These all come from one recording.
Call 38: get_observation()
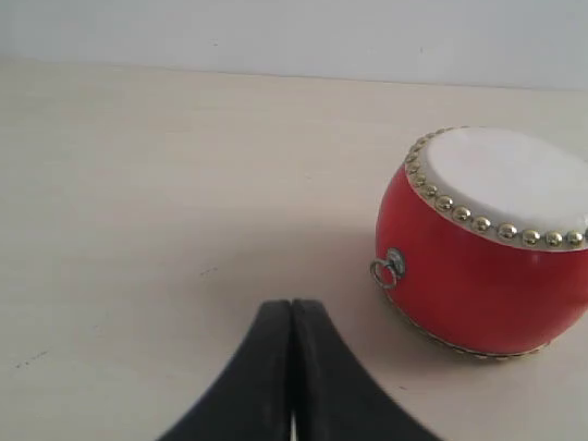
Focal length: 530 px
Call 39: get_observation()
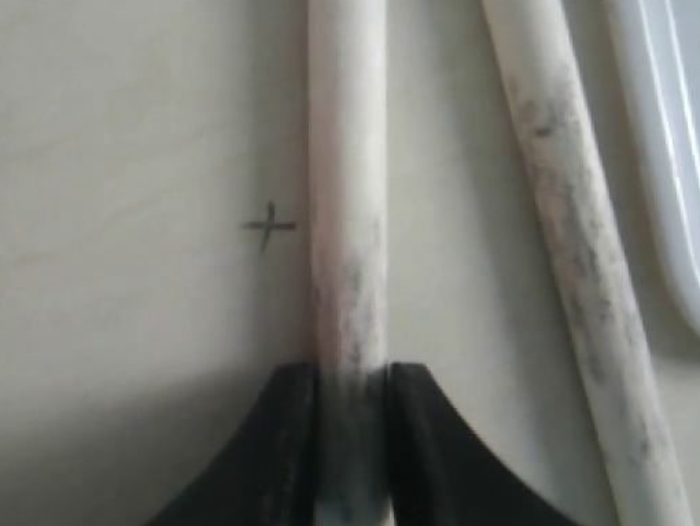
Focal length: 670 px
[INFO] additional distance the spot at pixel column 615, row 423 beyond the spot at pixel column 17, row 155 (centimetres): 2.9
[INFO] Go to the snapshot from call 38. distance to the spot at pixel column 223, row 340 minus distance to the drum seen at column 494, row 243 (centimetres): 5.1
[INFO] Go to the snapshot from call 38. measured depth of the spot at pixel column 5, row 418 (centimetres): 28.1
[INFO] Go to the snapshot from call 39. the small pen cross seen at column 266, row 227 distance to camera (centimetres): 12.3
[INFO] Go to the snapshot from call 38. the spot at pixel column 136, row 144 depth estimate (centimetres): 50.4
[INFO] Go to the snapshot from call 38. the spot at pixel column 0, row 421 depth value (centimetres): 27.9
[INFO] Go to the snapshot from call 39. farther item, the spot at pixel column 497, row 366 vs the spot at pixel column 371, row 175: spot at pixel column 497, row 366
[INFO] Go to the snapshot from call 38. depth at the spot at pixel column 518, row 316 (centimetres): 30.1
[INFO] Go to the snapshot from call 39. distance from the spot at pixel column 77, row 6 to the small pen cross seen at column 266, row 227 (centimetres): 4.9
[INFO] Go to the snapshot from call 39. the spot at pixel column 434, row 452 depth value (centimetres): 8.7
